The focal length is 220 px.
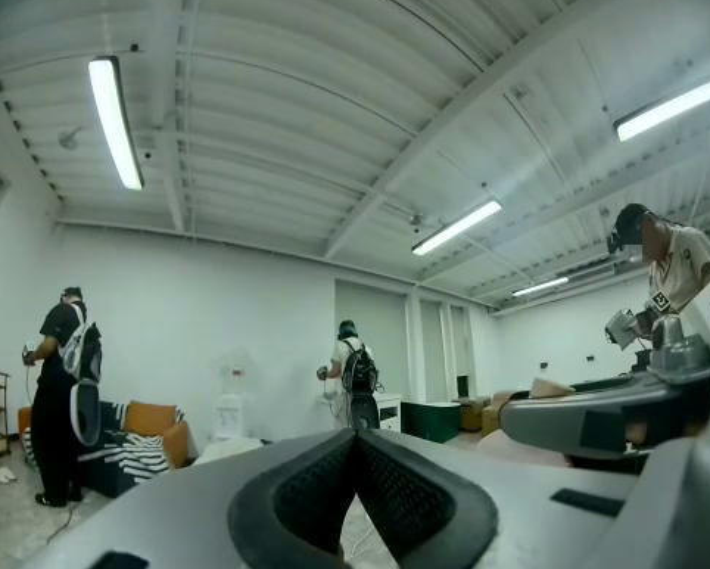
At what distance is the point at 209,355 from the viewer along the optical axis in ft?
6.721

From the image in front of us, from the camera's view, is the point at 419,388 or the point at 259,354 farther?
the point at 419,388

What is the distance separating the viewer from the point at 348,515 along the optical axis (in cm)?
106.5

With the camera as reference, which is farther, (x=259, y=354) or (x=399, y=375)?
(x=399, y=375)

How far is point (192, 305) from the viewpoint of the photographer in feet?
7.001

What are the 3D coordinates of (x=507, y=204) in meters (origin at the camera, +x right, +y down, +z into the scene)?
(1.712, -0.959, 2.226)

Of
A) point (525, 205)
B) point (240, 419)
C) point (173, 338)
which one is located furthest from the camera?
point (525, 205)

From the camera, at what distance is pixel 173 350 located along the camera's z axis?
186.8 centimetres

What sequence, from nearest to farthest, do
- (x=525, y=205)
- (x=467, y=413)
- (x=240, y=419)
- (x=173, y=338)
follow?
1. (x=240, y=419)
2. (x=173, y=338)
3. (x=525, y=205)
4. (x=467, y=413)

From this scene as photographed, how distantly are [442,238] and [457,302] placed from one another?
2.658 meters

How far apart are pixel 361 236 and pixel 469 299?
3.231 meters

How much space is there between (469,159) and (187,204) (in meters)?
2.825

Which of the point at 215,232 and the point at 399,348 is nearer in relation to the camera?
the point at 215,232

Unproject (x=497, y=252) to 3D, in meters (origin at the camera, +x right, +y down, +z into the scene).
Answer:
(2.209, -0.548, 3.169)

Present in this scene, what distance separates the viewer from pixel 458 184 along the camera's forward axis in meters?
2.052

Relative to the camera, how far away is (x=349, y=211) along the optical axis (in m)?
2.467

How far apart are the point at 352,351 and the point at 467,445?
2.153 m

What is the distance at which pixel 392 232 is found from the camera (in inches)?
111.62

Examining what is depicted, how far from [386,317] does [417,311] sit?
0.641m

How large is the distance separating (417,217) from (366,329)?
185.1 centimetres

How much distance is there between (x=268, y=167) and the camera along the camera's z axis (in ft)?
6.028

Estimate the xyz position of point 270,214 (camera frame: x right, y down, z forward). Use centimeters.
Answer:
(-95.5, -81.5, 243.4)

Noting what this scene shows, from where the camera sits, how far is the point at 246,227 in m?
2.602
